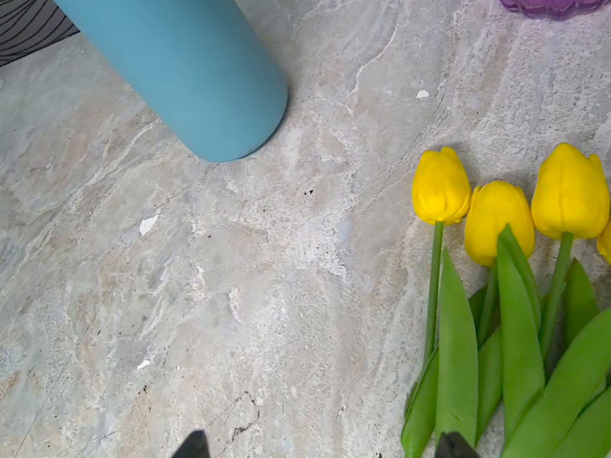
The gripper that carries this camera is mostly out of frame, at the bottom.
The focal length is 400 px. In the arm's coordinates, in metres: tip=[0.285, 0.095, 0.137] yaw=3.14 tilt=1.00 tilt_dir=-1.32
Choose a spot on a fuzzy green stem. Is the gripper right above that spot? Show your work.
Fuzzy green stem: pixel (565, 237)
Where the gripper would land: (411, 456)
Offset right in the image ≈ 0.090 m
Offset up in the image ≈ 0.092 m
Image right, in the arm's axes = (cos(yaw), sin(yaw)) = (cos(3.14), sin(3.14)) = (-1.000, 0.002)
Image up, in the arm's axes = (-sin(yaw), cos(yaw)) = (-0.002, -1.000)
Move = offset right · image right + offset up · image up = 0.090 · (-1.000, 0.002) + 0.092 · (-0.002, -1.000) = (-0.090, -0.092) m
Goal = tip + move = (0.285, 0.095) + (-0.090, -0.092) = (0.195, 0.003) m
Length of the move = √((-0.090)² + (-0.092)²) = 0.129 m
Lined up (within 0.02 m)? 0.129 ≥ 0.02, so no
